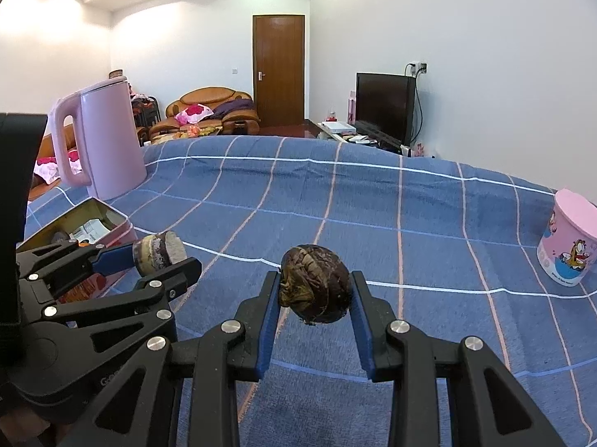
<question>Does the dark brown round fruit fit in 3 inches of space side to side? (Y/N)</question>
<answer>Y.</answer>
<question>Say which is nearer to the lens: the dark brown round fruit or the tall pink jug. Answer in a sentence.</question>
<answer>Of the two, the dark brown round fruit and the tall pink jug, the one nearest the camera is the dark brown round fruit.</answer>
